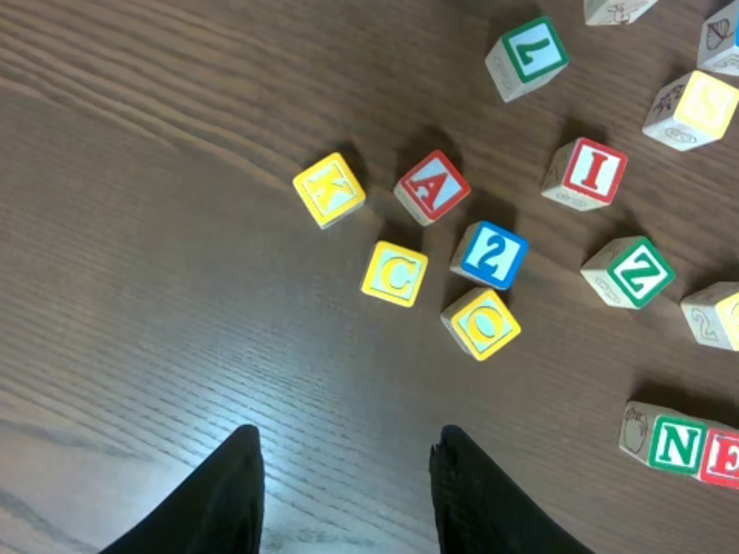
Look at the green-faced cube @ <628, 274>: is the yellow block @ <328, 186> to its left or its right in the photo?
left
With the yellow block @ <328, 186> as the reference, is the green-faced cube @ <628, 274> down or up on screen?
down
